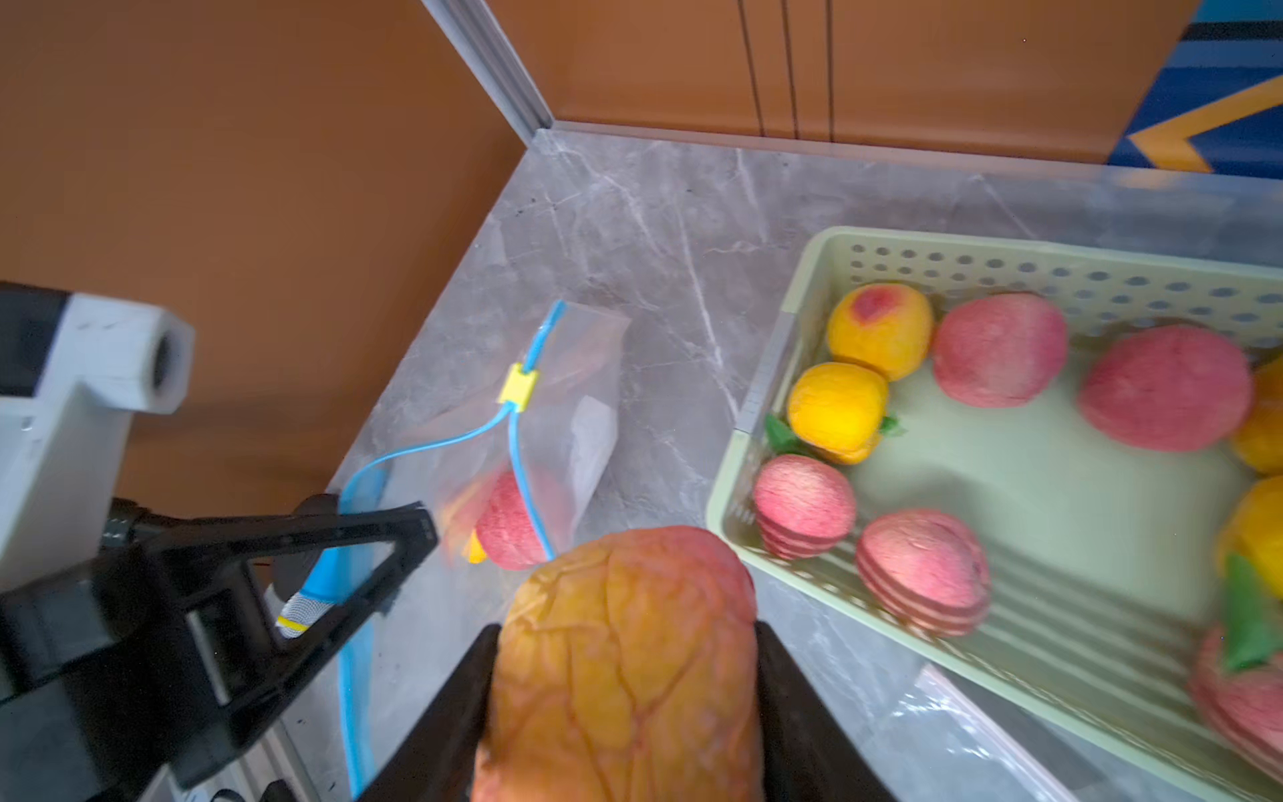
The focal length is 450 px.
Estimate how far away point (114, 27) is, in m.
0.349
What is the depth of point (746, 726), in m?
0.073
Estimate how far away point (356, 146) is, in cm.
50.1
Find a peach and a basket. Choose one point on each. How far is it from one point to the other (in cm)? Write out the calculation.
Peach: pixel (1000, 355), depth ≈ 25.2 cm
Basket: pixel (1098, 519), depth ≈ 25.5 cm
Difference across the image ≈ 10.4 cm
Depth difference = 25.5 − 25.2 = 0.3 cm
Distance = √(difference across the image² + depth difference²) = √(10.4² + 0.3²) = 10.4 cm
